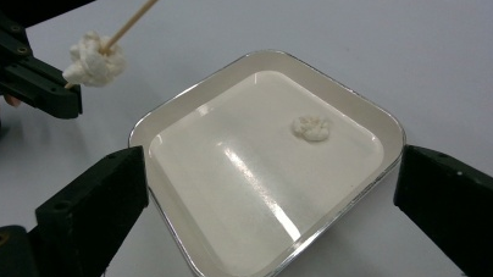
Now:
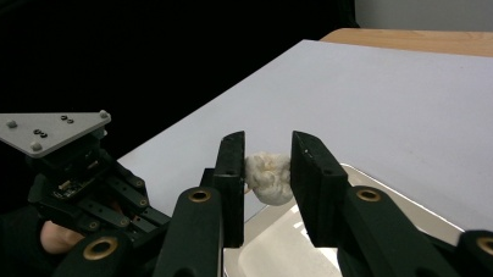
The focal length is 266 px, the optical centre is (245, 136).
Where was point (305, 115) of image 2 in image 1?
[245, 9]
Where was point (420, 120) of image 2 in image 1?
[363, 23]
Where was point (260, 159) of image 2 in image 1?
moved
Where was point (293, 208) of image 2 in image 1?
[219, 97]
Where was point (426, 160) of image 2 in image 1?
[362, 59]
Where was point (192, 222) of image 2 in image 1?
on the gripper
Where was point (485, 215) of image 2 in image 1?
[406, 107]
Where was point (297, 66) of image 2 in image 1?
out of view
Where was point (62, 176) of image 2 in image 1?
out of view
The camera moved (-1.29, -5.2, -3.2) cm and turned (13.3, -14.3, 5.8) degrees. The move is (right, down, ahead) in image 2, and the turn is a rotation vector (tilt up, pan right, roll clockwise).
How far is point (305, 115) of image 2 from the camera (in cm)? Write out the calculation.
Match in image 1: (245, 9)
Lens distortion: small
Corrected for the turn = (245, 9) rotated by (-13.3, 14.3, -5.8) degrees = (301, 74)
Shift in y = 74 - 115 = -41 px
Pixels from centre = 74 - 136 = -62 px
Depth = (focal length * move down - pixels from centre * move ahead) / shift = (266 * (-5.2) - (-62) * (-3.2)) / (-41) = (-1383.2 - 198.4) / (-41) = -1581.6 / (-41) = 38.6 cm
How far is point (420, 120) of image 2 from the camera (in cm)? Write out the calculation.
Match in image 1: (363, 23)
Lens distortion: small
Corrected for the turn = (363, 23) rotated by (-13.3, 14.3, -5.8) degrees = (430, 64)
Shift in y = 64 - 120 = -56 px
Pixels from centre = 64 - 136 = -72 px
Depth = (focal length * move down - pixels from centre * move ahead) / shift = (266 * (-5.2) - (-72) * (-3.2)) / (-56) = (-1383.2 - 230.4) / (-56) = -1613.6 / (-56) = 28.8 cm
